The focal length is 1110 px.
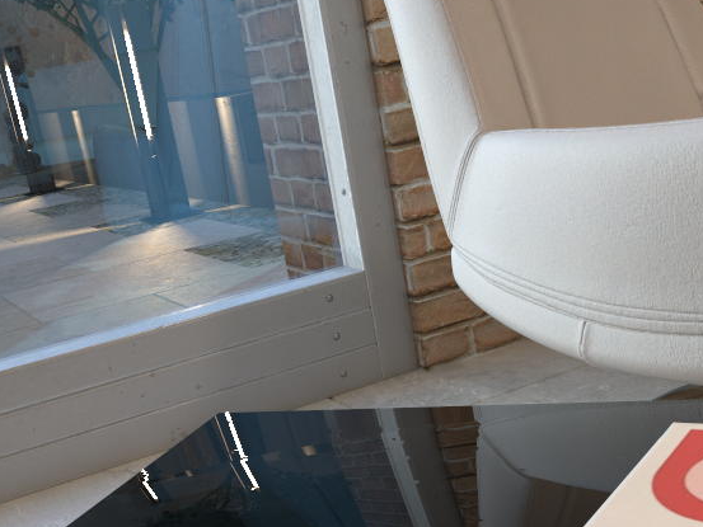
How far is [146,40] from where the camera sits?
201 centimetres

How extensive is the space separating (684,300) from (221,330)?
109cm

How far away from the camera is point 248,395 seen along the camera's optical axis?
209 cm

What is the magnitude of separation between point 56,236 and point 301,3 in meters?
0.62

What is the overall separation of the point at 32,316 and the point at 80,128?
1.10 feet

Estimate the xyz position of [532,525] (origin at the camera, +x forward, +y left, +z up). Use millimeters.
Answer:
(697, -117, -168)

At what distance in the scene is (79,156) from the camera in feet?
6.48

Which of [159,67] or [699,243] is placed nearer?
[699,243]

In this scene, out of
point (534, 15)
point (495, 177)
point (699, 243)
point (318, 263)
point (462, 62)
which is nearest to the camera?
point (699, 243)

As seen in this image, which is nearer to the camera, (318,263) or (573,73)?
(573,73)

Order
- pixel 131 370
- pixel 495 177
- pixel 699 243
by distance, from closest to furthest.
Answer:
pixel 699 243, pixel 495 177, pixel 131 370

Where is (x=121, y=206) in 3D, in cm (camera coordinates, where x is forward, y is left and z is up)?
(202, 41, 10)

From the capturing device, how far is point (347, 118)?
83.9 inches

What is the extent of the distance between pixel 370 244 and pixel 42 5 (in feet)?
2.34

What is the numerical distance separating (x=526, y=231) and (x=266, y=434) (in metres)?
0.53

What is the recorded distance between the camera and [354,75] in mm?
2131

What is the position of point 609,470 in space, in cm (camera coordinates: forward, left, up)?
(76, -18, -14)

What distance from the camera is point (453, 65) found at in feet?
5.06

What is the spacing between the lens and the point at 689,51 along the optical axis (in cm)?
187

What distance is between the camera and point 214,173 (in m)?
2.09

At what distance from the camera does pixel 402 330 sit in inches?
87.8

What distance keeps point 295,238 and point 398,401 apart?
1.24 ft
